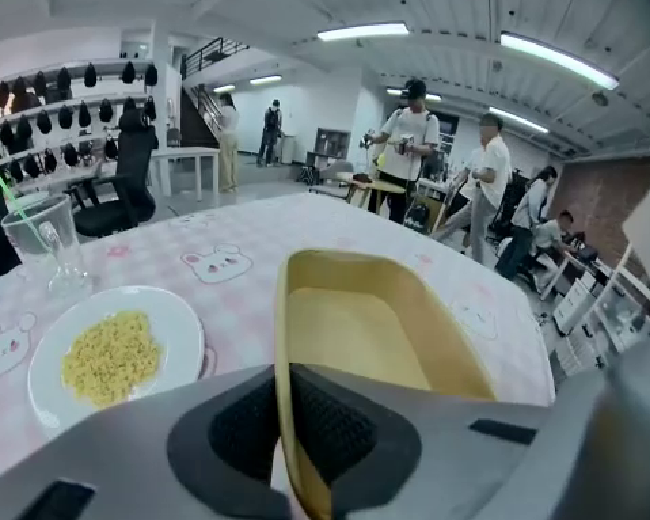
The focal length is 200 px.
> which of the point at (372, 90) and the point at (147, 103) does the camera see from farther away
The point at (372, 90).
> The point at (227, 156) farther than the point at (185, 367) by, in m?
2.7 metres.
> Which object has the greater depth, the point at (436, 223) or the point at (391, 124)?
The point at (436, 223).
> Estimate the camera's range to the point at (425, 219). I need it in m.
3.1 metres.
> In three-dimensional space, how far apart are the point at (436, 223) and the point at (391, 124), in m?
2.0 metres.
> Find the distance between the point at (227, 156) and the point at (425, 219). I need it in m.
3.3 metres.
